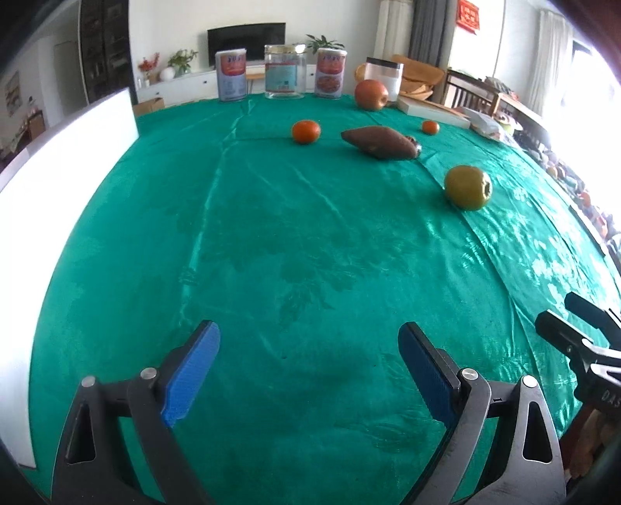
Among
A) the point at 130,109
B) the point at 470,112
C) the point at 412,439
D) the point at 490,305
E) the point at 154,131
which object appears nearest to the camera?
the point at 412,439

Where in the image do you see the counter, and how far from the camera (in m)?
(271, 241), 0.163 m

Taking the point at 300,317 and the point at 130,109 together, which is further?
the point at 130,109

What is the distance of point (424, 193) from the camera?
0.22 meters

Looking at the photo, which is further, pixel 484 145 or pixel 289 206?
pixel 484 145

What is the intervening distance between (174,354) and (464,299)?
17.2 cm

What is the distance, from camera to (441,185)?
0.765ft

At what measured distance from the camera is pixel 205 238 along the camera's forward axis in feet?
0.53

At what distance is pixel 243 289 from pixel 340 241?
0.240 feet

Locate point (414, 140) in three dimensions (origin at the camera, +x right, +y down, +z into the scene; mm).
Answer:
(137, -150, 261)

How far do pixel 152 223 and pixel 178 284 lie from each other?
7.5 centimetres

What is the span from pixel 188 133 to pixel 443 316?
0.38m

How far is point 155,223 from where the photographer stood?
170 millimetres

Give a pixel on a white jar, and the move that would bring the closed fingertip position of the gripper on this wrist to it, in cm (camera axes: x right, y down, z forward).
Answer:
(382,76), offset (16.1, -42.1, 25.6)

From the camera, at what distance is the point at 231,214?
0.586 feet

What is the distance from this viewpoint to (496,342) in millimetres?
117

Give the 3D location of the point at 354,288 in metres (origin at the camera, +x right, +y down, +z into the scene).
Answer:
(0.028, 0.019, 0.142)

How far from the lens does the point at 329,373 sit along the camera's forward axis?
4.28 inches

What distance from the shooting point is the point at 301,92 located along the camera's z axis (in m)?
0.43
